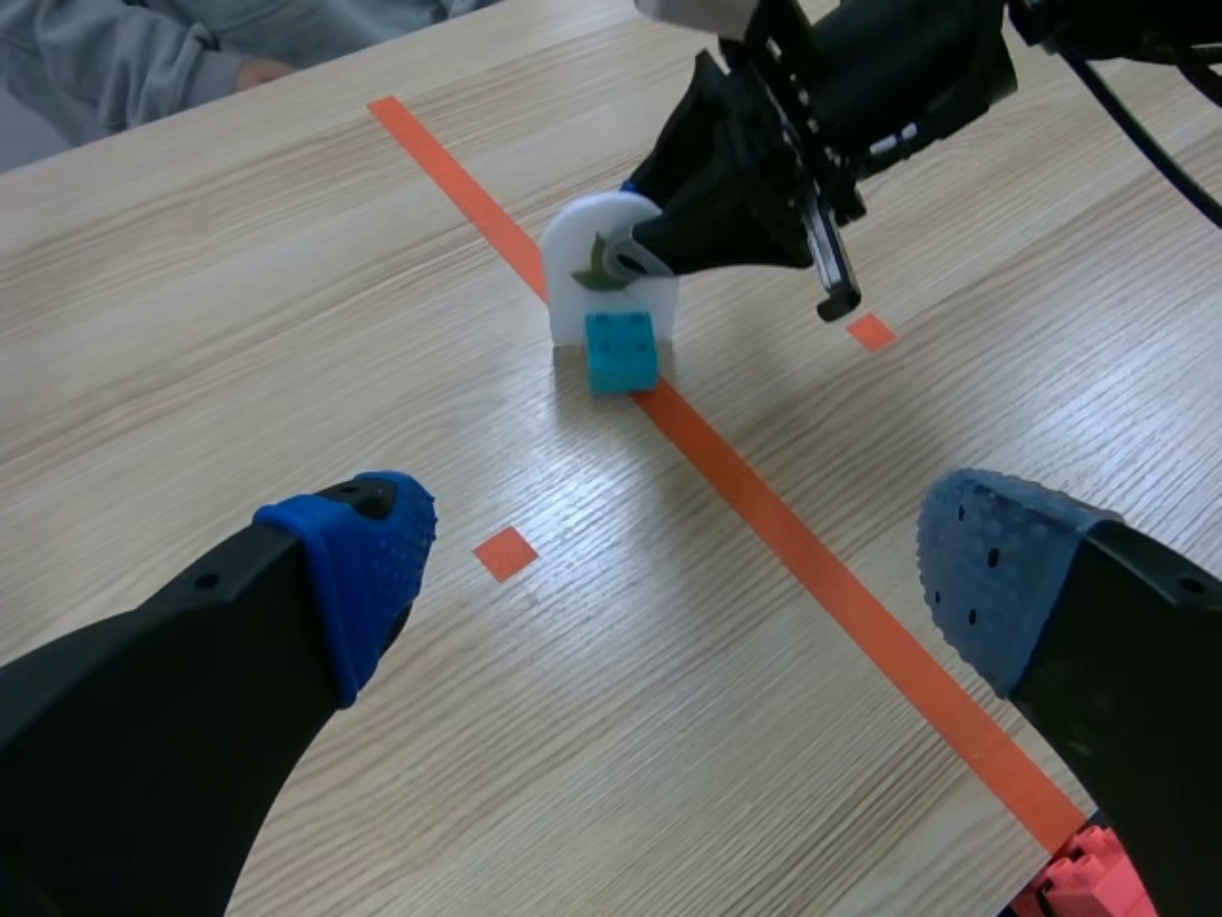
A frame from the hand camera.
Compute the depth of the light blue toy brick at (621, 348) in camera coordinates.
34.6 centimeters

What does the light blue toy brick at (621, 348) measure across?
3.2 centimeters

